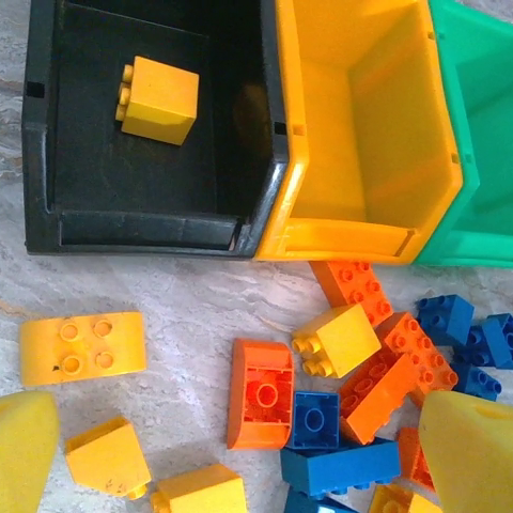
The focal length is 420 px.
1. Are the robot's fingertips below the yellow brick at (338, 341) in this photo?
yes
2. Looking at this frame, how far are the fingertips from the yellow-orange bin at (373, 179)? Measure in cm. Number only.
26.2
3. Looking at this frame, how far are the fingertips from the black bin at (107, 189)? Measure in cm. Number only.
18.8
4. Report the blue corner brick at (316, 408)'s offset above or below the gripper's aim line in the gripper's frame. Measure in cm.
down: 11.6
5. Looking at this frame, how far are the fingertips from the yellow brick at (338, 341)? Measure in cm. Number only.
17.2
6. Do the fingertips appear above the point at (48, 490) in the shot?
yes
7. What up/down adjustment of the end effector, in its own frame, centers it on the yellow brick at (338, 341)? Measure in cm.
down: 8.3
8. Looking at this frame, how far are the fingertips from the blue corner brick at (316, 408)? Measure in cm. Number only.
17.1
